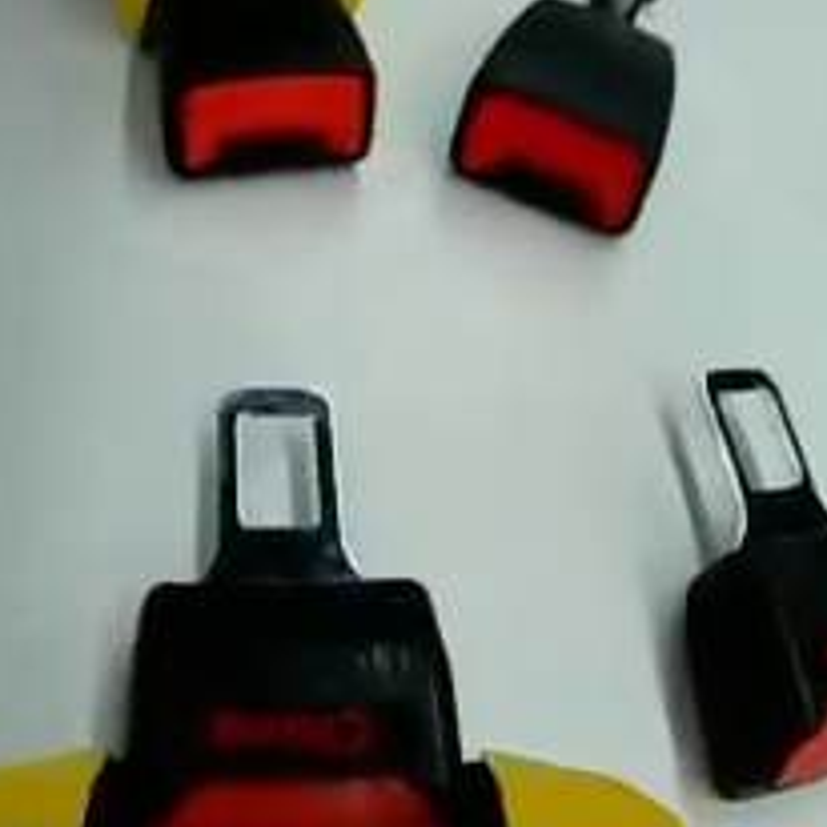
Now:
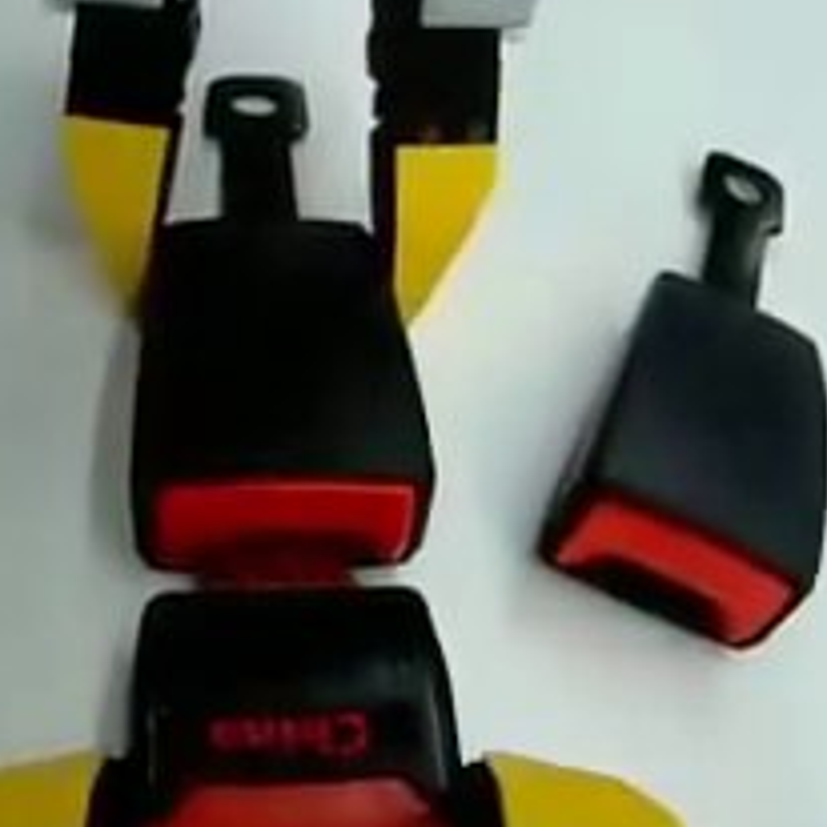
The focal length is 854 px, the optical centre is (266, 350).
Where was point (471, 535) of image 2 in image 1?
[406, 166]
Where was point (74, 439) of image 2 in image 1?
[97, 104]
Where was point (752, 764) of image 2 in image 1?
[643, 322]
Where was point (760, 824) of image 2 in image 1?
[646, 357]
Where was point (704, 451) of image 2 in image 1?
[567, 76]
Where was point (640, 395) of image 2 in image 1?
[516, 44]
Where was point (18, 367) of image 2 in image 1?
[52, 67]
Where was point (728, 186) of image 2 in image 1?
out of view
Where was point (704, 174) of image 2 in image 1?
out of view
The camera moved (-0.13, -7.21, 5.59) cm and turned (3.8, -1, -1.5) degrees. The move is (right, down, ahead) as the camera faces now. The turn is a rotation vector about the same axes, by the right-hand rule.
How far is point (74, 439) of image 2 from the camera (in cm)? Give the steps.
Same point in image 1: (97, 104)
Lens distortion: too large to triangulate
Estimated depth ≈ 17.3 cm
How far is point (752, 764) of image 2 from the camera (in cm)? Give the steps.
Same point in image 1: (643, 322)
Lens distortion: too large to triangulate
Estimated depth ≈ 13.2 cm
